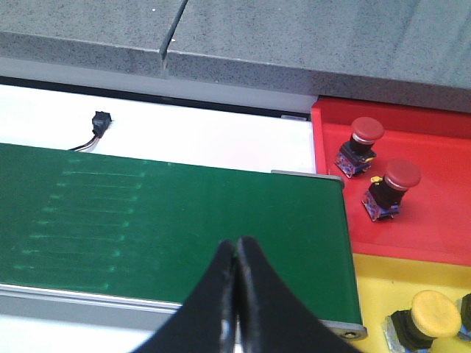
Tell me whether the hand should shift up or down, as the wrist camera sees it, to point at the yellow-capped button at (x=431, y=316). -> down
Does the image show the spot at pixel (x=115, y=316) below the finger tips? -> yes
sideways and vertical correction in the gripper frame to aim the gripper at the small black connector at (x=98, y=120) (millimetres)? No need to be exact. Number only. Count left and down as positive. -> [190, 44]
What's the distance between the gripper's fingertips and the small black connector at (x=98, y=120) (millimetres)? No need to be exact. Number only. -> 445
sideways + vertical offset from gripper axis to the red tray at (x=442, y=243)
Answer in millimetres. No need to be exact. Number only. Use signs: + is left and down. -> [-239, 156]
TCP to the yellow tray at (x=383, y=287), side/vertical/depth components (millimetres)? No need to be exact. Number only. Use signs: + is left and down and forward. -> [-155, 179, 212]
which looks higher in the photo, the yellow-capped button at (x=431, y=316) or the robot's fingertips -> the robot's fingertips
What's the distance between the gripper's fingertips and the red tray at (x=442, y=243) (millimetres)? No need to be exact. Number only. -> 385
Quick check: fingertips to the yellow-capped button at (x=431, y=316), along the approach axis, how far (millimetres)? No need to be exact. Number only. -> 128
